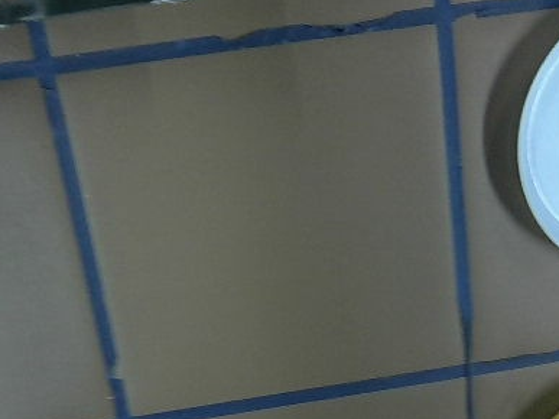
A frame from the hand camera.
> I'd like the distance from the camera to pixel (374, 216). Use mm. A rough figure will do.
About 456 mm.
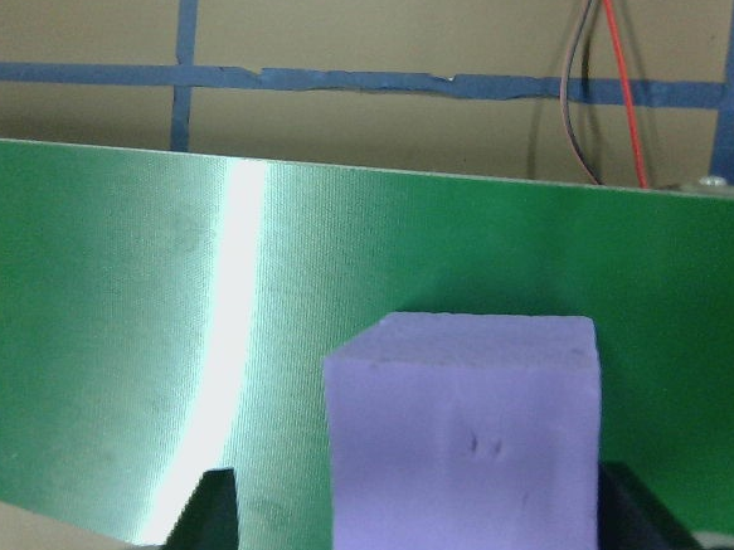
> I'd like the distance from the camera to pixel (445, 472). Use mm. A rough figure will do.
About 135 mm.
